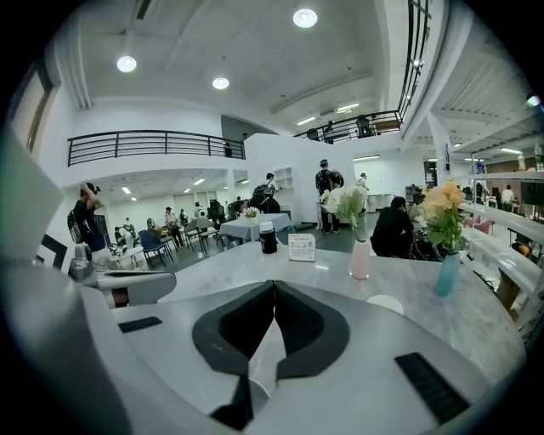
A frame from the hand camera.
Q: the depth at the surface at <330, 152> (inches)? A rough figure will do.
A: 125 in
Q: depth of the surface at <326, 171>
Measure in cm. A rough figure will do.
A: 273 cm
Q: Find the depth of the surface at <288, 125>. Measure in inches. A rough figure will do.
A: 254 in
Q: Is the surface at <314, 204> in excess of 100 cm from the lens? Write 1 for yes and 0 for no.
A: 1
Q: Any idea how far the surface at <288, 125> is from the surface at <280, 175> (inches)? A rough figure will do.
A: 191 in
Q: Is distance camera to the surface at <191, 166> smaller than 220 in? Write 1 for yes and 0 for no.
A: 1
